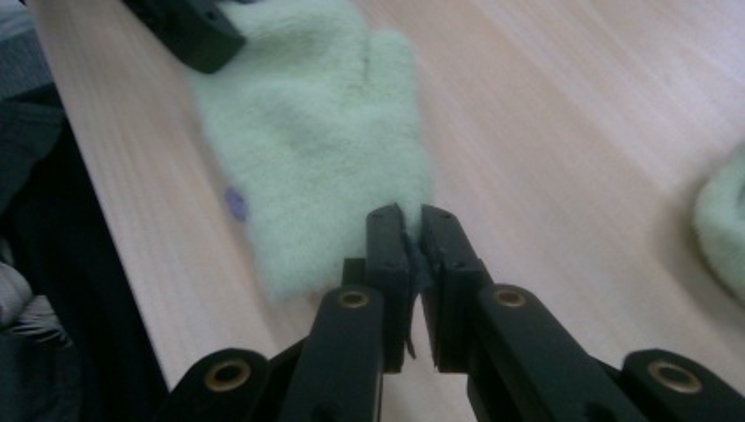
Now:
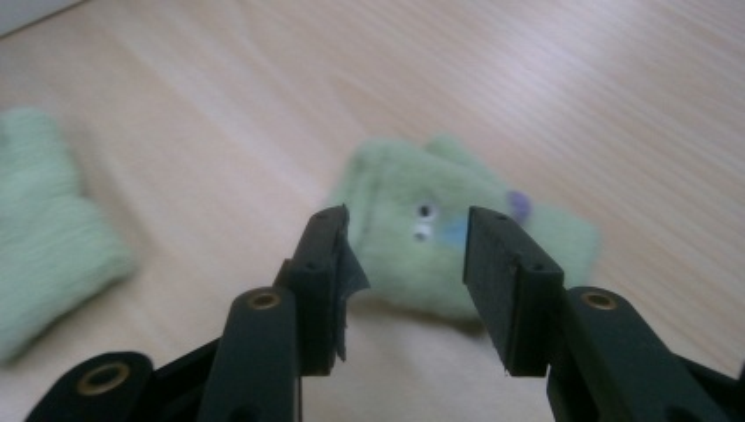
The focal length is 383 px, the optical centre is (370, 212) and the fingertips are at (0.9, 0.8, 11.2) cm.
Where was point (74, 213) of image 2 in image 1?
[412, 158]
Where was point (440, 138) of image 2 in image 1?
out of view
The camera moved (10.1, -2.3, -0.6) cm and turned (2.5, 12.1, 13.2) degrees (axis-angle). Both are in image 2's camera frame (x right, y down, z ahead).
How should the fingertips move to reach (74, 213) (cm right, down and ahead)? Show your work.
In image 1: (412, 158)
Lens distortion: small
Corrected for the turn = (412, 158) rotated by (-2.5, -12.1, -13.2) degrees = (320, 176)
Parallax in x = 320 - 74 = 246 px
Pixels from centre = 320 - 370 = -50 px
Depth = (focal length * move right - pixels from centre * move ahead) / parallax = (383 * 10.1 - (-50) * (-0.6)) / 246 = (3868.3 - 30) / 246 = 3838.3 / 246 = 15.6 cm
Right of the camera ~ -12.2 cm
Down from the camera ~ 0.1 cm
From the fingertips = (right, down, depth) - fingertips = (-12.2, 0.1, 15.6) - (0.9, 0.8, 11.2) = (-13.1, -0.7, 4.4) cm
Between the fingers? no
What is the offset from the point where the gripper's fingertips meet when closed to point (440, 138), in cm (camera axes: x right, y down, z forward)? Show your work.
In image 1: out of view, so can't triangulate
Depth by eye ~ 19.2 cm
Right of the camera = (x - centre x) * depth / focal length = (440 - 370) * 19.2 / 383 = 3.5 cm
Down from the camera = (y - centre y) * depth / focal length = (138 - 212) * 19.2 / 383 = -3.7 cm
From the fingertips = (right, down, depth) - fingertips = (3.5, -3.7, 19.2) - (0.9, 0.8, 11.2) = (2.6, -4.5, 8.0) cm
Between the fingers? no
